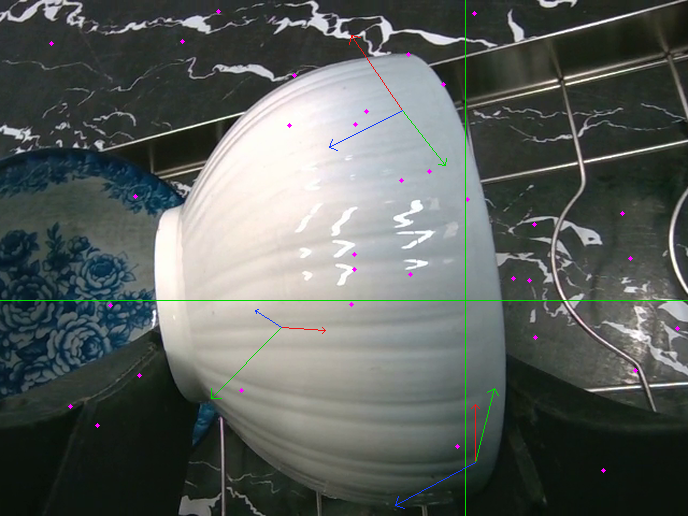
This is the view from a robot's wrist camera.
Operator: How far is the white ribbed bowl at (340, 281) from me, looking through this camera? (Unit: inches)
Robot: 2.9 inches.
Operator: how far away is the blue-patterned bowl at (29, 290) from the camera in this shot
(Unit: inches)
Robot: Roughly 7.0 inches.
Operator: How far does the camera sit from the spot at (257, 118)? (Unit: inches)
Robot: About 3.6 inches.
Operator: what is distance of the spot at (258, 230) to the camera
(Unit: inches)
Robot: Depth: 3.2 inches.
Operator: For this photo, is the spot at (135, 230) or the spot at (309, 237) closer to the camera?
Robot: The spot at (309, 237) is nearer the lens.
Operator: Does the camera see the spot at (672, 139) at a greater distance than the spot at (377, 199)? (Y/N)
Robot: Y
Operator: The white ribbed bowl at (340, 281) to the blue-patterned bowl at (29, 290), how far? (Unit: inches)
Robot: Approximately 6.3 inches.
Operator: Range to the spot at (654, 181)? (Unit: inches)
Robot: Looks like 8.5 inches.
